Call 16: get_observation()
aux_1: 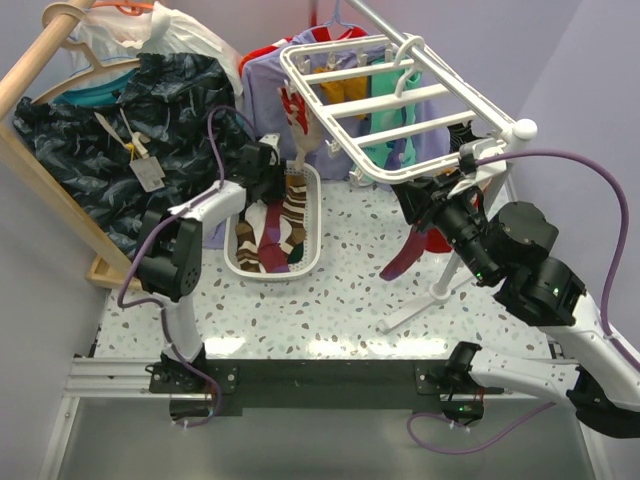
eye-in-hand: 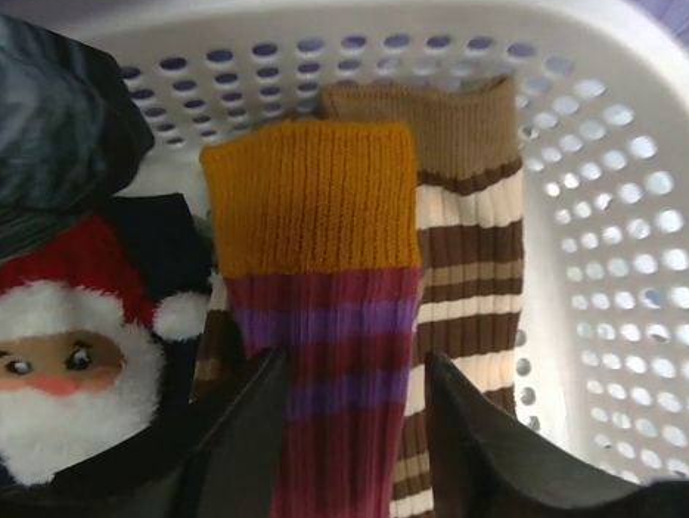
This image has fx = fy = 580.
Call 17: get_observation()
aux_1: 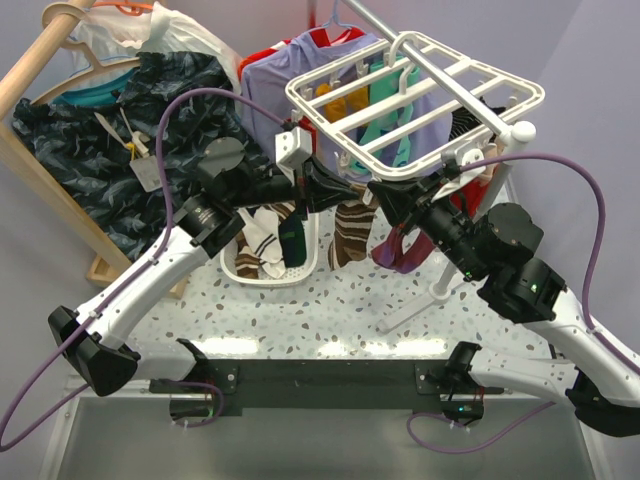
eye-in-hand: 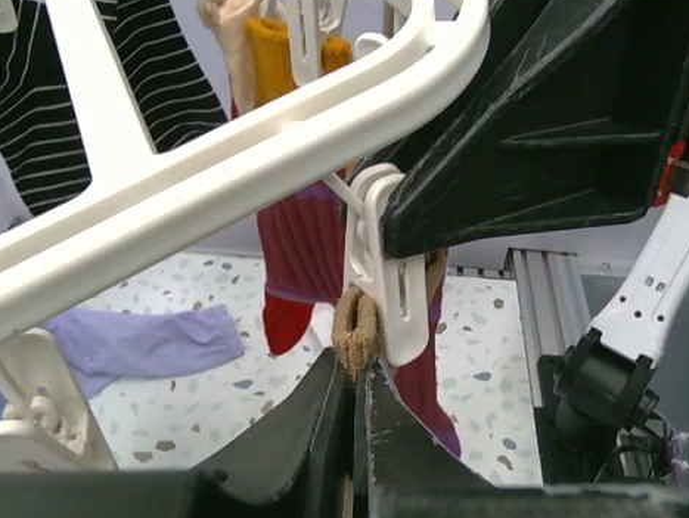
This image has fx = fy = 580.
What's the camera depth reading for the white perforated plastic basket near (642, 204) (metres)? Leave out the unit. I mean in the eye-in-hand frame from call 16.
0.167
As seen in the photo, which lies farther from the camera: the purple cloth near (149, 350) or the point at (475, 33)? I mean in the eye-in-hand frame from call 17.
purple cloth near (149, 350)
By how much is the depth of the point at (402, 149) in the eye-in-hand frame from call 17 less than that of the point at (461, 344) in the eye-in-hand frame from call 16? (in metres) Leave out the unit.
0.062
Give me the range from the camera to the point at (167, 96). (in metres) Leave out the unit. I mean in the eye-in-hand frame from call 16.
0.163
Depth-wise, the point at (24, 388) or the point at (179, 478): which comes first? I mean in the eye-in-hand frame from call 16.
point at (179, 478)
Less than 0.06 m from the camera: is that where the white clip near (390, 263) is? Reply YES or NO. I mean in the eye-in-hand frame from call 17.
NO
